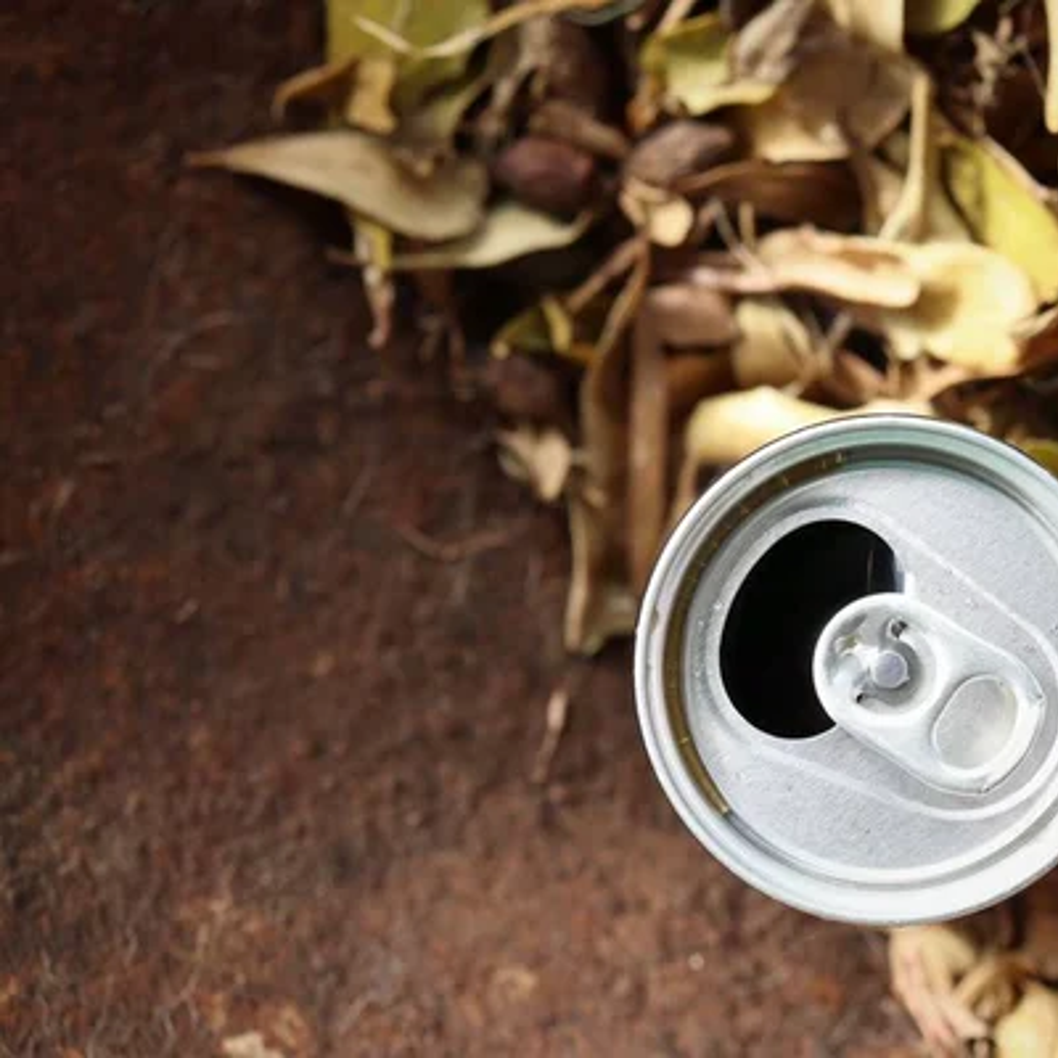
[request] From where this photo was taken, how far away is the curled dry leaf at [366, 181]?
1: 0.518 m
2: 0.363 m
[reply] 2: 0.363 m
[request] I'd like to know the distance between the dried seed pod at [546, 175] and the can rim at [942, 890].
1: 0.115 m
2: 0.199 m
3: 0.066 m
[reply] 1: 0.115 m
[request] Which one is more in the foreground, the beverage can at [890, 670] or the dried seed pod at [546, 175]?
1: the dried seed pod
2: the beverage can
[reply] 2: the beverage can
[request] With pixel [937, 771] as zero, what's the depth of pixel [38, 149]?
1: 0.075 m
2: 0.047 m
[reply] 2: 0.047 m
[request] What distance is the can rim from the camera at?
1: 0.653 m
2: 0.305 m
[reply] 2: 0.305 m
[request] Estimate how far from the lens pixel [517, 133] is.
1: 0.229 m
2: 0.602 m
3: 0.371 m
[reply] 3: 0.371 m
